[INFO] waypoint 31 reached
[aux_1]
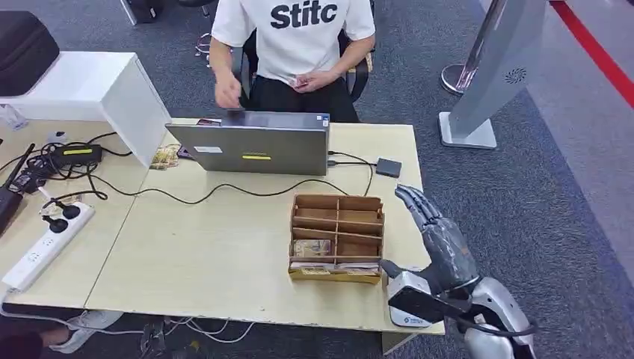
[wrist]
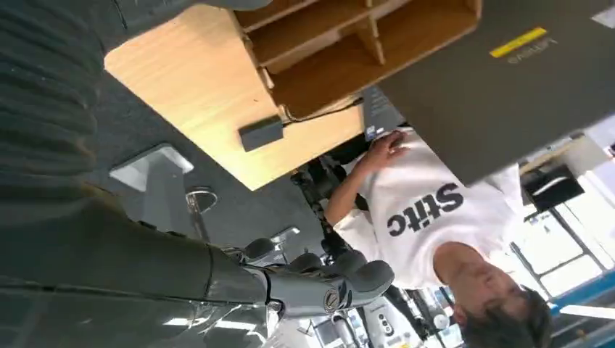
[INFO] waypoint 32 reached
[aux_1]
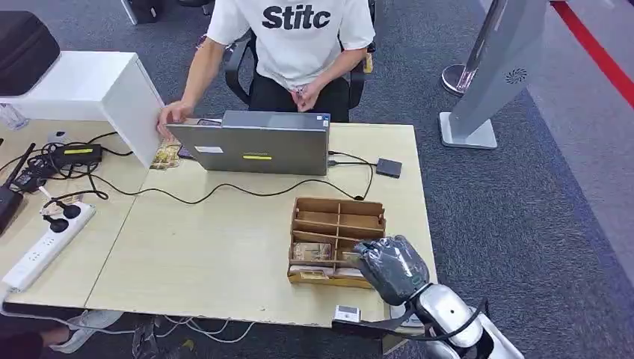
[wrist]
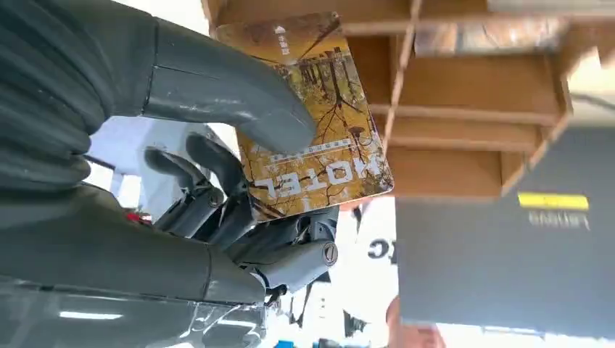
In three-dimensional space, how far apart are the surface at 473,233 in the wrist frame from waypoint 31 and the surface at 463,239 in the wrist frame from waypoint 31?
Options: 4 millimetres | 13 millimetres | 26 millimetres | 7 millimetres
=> 26 millimetres
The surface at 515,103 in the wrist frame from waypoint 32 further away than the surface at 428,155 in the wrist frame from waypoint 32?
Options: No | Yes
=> No
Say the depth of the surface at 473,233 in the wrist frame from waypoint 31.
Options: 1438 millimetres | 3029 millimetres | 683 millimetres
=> 683 millimetres
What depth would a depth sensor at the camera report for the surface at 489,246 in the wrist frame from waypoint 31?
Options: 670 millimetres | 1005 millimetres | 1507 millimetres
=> 670 millimetres
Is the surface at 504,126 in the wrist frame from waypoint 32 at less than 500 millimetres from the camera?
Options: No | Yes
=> Yes
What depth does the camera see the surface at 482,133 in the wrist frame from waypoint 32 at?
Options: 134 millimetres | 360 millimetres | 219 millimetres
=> 219 millimetres
